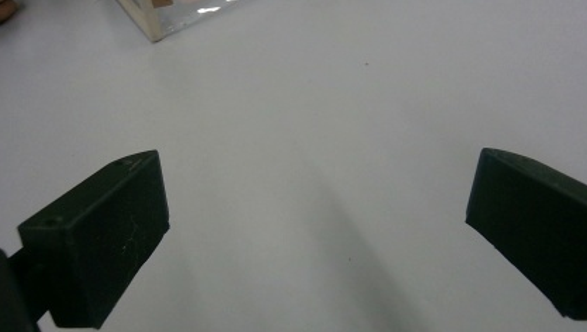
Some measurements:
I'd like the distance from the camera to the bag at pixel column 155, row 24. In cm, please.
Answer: 27.4 centimeters
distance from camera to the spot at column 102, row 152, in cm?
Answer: 22.1 centimeters
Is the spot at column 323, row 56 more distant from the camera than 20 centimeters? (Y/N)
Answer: Y
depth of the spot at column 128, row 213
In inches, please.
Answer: 2.8 inches
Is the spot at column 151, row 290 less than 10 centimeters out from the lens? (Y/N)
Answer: N
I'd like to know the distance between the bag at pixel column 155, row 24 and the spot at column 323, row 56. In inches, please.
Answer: 6.1 inches
